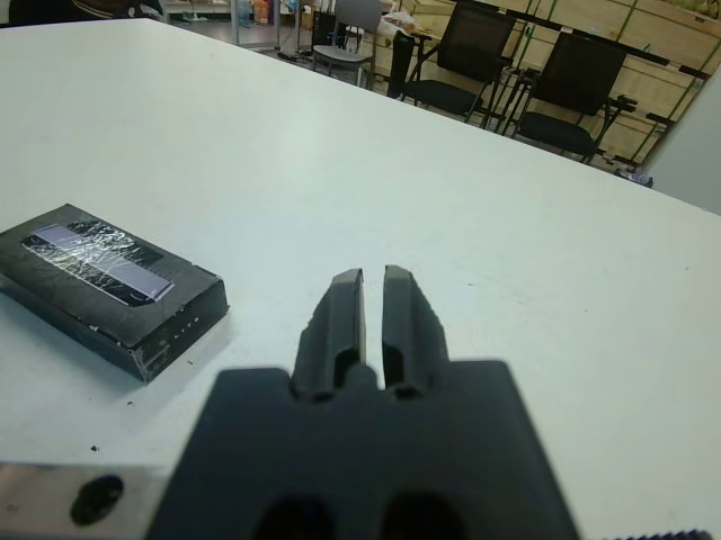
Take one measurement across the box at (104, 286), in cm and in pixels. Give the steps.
Real span ~ 6.0 cm
Opposite edges: (74, 339), (135, 236)
Span in pixels = sqrt((135 - 74)**2 + (339 - 236)**2) = 120 px
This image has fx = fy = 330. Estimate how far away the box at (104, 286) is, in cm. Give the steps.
Distance = focal length * real span / span in pixels = 330 * 6.0 / 120 = 16.5 cm
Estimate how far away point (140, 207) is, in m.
0.244
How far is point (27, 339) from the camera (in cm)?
15.2
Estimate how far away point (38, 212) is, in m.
0.218
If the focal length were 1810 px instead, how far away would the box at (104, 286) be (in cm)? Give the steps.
Distance = focal length * real span / span in pixels = 1810 * 6.0 / 120 = 90.5 cm
